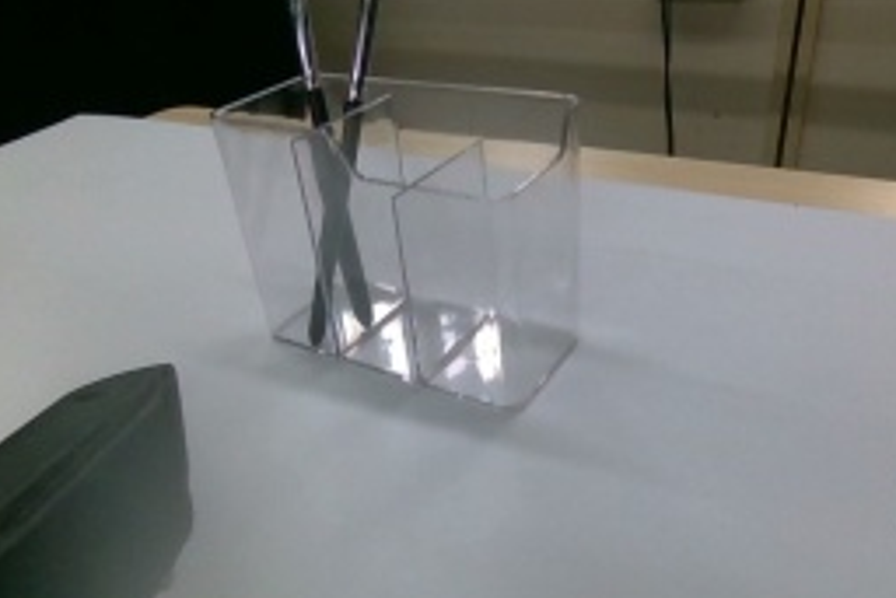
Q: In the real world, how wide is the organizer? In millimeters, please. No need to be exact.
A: I'd estimate 132 mm.
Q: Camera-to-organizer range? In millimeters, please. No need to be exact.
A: 252 mm.
